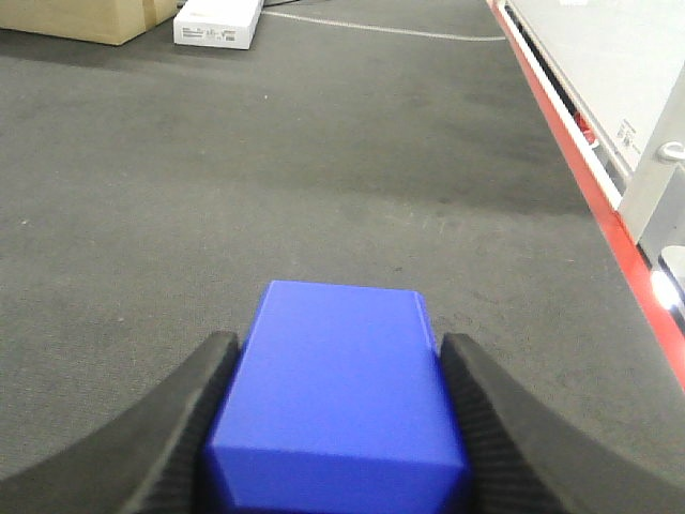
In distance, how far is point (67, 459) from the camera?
0.249ft

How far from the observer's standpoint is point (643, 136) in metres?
0.663

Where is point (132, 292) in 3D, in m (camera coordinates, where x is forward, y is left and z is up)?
(0.473, 0.186, -0.047)

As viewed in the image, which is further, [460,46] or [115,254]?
[460,46]

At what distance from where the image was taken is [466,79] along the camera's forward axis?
100.6 cm

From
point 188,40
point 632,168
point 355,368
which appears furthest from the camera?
point 188,40

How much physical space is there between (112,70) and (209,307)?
0.599m

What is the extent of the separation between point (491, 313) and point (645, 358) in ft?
0.434

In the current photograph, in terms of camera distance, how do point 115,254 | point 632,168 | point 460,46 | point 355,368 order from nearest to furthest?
point 355,368, point 115,254, point 632,168, point 460,46

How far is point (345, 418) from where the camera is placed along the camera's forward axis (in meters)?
0.095

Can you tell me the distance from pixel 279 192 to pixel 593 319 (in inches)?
14.19

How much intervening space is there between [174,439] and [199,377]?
0.020m

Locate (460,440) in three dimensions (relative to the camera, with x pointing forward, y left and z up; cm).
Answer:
(9.4, -2.1, -3.5)

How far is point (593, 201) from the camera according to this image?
678mm

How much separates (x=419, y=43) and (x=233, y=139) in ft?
2.014

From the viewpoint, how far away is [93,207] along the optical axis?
57.0 centimetres

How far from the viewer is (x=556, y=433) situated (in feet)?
0.268

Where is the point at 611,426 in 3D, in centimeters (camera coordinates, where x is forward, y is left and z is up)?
(40.3, -20.3, -14.1)

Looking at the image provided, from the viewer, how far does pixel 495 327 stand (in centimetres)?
47.9

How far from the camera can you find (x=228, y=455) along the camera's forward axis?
0.086 meters

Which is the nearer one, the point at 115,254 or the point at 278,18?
the point at 115,254

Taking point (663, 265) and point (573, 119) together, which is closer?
point (663, 265)

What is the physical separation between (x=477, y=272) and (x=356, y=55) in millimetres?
672
